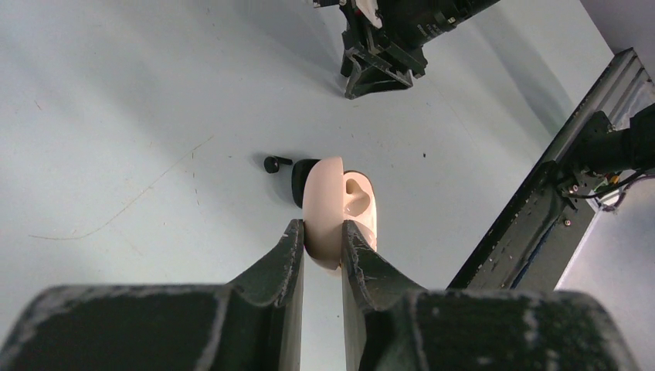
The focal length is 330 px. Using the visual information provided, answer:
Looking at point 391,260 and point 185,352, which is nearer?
point 185,352

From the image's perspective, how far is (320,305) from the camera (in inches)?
13.67

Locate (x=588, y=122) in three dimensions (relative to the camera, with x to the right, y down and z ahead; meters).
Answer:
(0.447, -0.110, 0.569)

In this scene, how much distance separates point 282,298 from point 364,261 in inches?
1.42

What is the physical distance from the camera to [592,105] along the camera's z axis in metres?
0.591

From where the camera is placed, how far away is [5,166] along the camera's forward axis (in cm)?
26.5

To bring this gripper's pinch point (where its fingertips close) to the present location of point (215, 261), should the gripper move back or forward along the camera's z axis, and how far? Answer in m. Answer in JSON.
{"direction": "forward", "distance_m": 0.165}

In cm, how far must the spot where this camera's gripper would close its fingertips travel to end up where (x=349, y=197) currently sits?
2.9

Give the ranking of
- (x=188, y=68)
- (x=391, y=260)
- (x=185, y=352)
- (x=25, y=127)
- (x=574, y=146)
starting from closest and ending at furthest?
(x=185, y=352), (x=25, y=127), (x=188, y=68), (x=391, y=260), (x=574, y=146)

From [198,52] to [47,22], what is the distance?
12.5 cm

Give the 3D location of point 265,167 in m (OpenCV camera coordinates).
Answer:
(-0.066, -0.019, 0.342)

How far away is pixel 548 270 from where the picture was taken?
18.85 inches

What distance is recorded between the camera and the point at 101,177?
0.289 m

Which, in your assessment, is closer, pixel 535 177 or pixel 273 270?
pixel 273 270

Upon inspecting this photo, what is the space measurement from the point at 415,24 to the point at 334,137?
0.491ft

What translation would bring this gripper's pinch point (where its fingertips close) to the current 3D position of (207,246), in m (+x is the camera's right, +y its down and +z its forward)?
(-0.114, 0.039, 0.164)

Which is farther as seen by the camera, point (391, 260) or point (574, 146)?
point (574, 146)

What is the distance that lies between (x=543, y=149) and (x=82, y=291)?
2.024 feet

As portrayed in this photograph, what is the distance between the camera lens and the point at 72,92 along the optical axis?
0.290 metres

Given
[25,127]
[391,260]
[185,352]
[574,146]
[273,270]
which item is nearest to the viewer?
[185,352]

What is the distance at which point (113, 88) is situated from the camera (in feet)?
0.995

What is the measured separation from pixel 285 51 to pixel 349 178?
26.1cm

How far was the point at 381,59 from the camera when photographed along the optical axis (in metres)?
0.294

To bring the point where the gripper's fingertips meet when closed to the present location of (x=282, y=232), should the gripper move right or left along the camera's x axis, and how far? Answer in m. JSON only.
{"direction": "left", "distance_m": 0.048}

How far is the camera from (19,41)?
11.09 inches

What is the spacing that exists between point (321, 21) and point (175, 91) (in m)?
0.193

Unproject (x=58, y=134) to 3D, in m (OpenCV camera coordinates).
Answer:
(-0.233, -0.044, 0.282)
